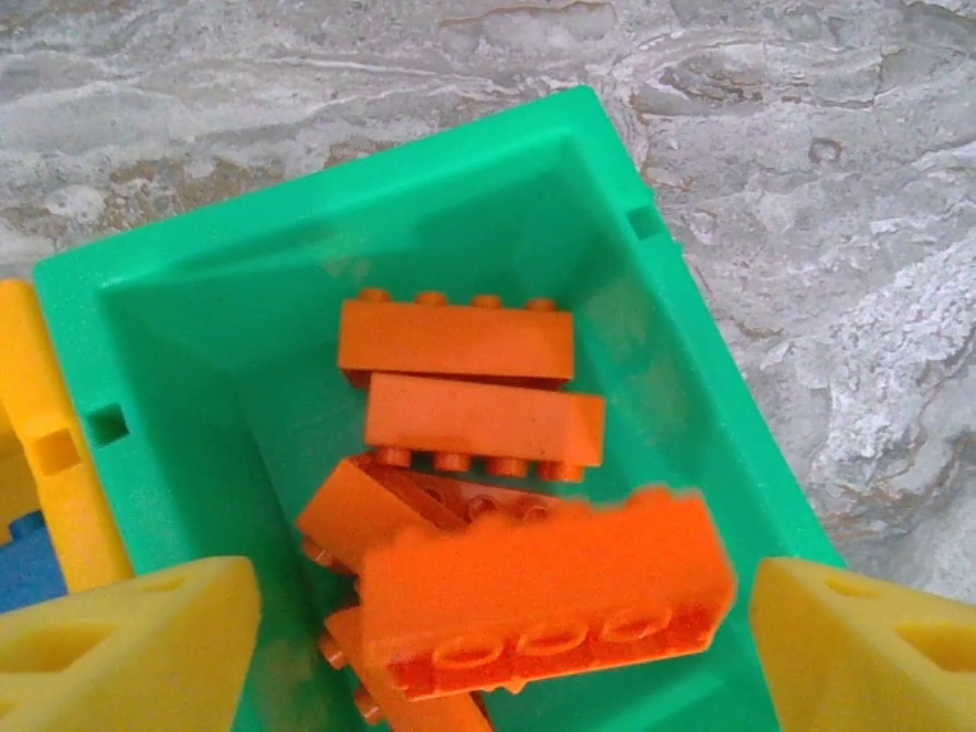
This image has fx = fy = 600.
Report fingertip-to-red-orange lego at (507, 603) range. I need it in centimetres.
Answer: 0.3 centimetres
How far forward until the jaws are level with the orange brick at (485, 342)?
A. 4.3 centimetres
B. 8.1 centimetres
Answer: B
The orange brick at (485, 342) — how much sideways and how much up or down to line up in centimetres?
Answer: 0.5 centimetres left / 0.7 centimetres up
